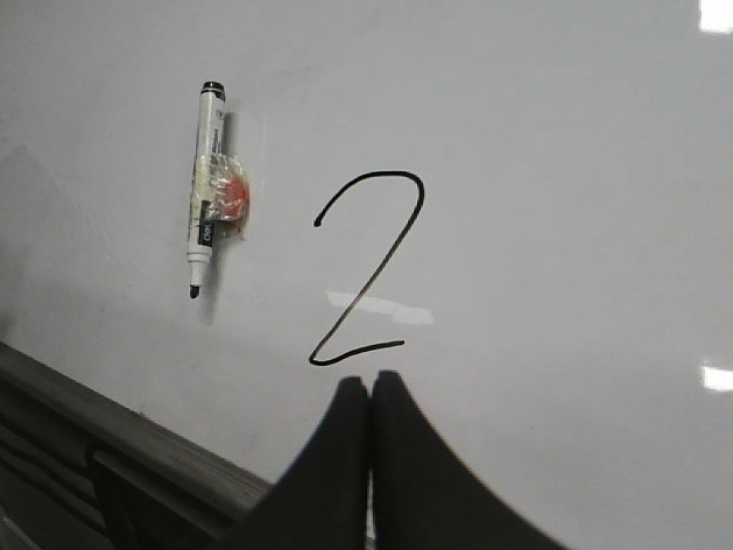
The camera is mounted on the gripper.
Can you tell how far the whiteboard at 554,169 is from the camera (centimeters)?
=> ~24.9cm
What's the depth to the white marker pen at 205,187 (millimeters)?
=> ~348mm
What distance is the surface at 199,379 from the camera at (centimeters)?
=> ~35.4cm
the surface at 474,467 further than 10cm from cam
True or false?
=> true
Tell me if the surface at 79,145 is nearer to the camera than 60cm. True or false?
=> true
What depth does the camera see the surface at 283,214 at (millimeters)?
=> ~339mm
